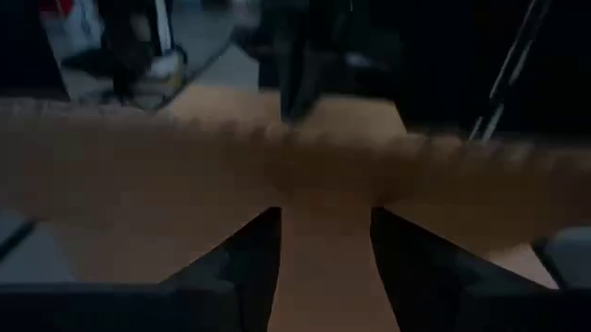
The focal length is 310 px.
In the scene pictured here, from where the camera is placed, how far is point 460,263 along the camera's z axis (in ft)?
0.213

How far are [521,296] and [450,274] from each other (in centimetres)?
1.7

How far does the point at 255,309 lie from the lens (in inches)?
2.69

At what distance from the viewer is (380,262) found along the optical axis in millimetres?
96

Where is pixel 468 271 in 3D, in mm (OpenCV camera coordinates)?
(36, 22, 62)

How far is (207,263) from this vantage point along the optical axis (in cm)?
6.5

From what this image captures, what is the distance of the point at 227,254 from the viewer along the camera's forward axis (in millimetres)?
69

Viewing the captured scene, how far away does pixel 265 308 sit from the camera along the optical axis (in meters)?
0.080

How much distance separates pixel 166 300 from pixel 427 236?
6.7 cm

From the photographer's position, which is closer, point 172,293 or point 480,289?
point 172,293

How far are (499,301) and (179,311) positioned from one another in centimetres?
4.8

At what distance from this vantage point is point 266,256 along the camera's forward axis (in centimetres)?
7.8

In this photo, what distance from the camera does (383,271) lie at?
0.092 metres

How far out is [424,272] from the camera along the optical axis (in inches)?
2.75

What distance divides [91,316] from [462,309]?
0.060 metres

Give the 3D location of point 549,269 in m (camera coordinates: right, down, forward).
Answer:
(0.435, 0.178, 0.513)

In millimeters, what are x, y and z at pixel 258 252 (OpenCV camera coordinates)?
(-9, 21, 72)

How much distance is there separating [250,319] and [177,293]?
0.119 ft

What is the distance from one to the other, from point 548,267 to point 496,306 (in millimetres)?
638
